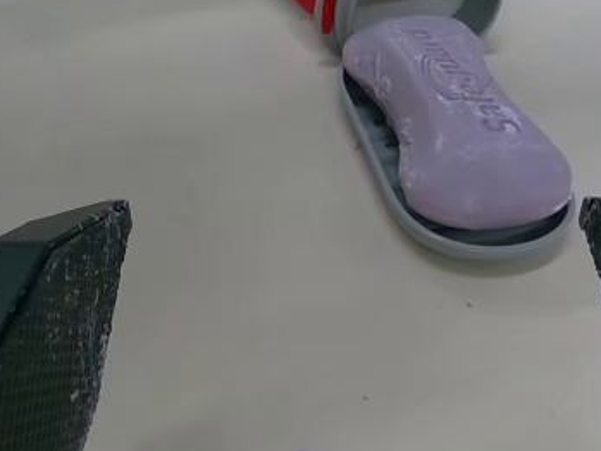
Prompt: Is the separation between the grey tray at (x=481, y=247) and the camera under 10 in?
Response: yes

Prompt: Is the separation between the surface at (x=565, y=178) and the camera under 10 in?
Response: yes

Prompt: Is the separation between the surface at (x=365, y=243) and the camera under 4 in?
Response: no

Prompt: Is the separation between the surface at (x=481, y=248) and the camera under 4 in?
Response: no

Prompt: Is the separation between the surface at (x=362, y=171) and the camera under 10 in?
Response: yes

Prompt: Is the separation between the surface at (x=62, y=295) and the camera under 7 in?
Response: yes

